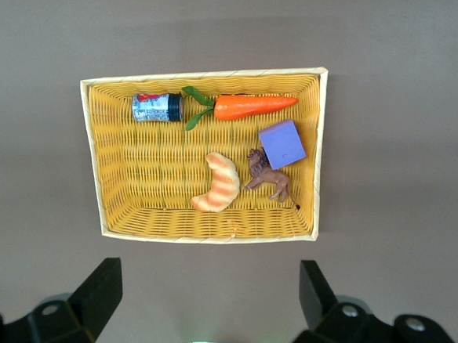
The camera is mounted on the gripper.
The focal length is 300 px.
[request] Determine the displacement, expressed in the gripper frame, that brings the fingertips to the small jar seen at (149,107). Answer in cm.
[reply] Left by 12.5cm, then up by 10.0cm, then forward by 34.9cm
[request] Does the TCP fall short of the yellow basket seen at (149,164) after 30cm along its heading? (yes/no)
[reply] Yes
[request] What is the lateral distance, with direction, from the gripper tips to the yellow basket seen at (149,164), in cm?
[reply] Left by 14.5cm
[request] gripper axis vs the croissant seen at (224,190): inside 2cm? (yes/no)
[reply] No
